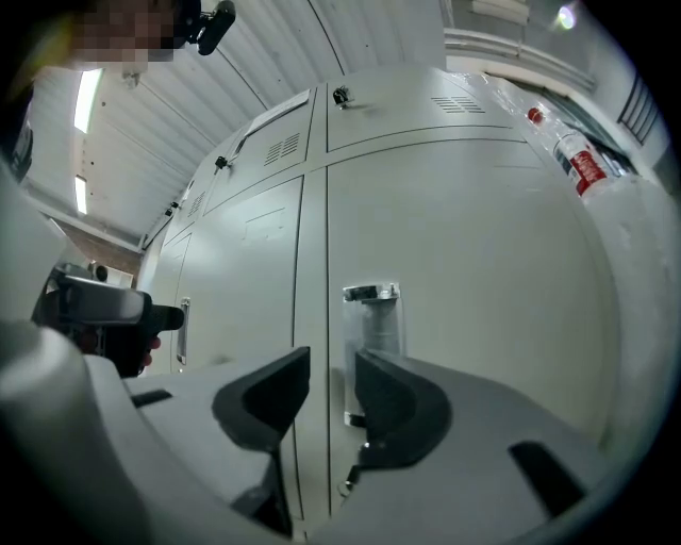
(1) Give the depth of the handle seen at (x=372, y=315) relative to the camera. Use a full sentence.
Solution: The distance between the lens and the handle seen at (x=372, y=315) is 4.3 inches.
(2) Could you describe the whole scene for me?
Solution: A fisheye view looks up at a row of pale grey metal cabinets with vents, small locks and recessed handles, with the dark-tipped jaws of a gripper in the foreground. Another gripper-like device is held by a hand on the left, and part of a person with a blurred face shows at the top left. A bottle with a red label lies at the upper right, and strip lights shine on a ribbed white ceiling.
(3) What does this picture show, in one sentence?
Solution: It shows a gripper's open jaws in front of a bank of light grey metal cabinets, seen through a wide fisheye lens.
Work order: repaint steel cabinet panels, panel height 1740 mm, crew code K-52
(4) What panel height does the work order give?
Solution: 1740 mm
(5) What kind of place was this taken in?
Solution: Indoors, in a room with metal cabinets
